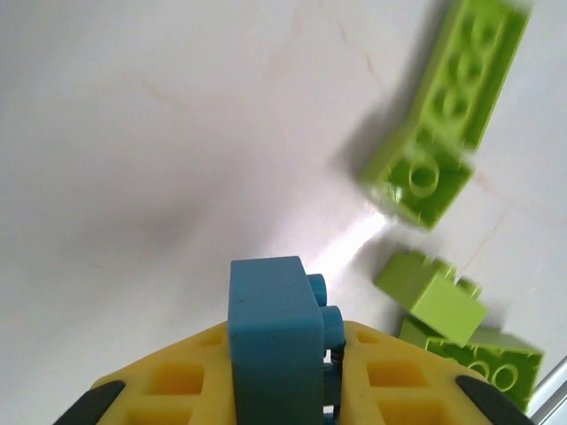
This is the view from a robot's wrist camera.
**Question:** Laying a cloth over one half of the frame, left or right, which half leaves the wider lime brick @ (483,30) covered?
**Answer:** right

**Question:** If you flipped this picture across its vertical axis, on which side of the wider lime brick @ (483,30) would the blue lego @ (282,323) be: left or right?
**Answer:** right

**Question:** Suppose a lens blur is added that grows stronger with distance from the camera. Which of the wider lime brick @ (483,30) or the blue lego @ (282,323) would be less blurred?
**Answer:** the blue lego

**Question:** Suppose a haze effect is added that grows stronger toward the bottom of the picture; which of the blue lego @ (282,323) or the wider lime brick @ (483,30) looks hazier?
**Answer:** the blue lego

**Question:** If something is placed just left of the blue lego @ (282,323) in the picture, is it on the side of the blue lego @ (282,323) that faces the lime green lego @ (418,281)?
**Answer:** no

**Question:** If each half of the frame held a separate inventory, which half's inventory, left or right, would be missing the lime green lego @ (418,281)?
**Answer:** left

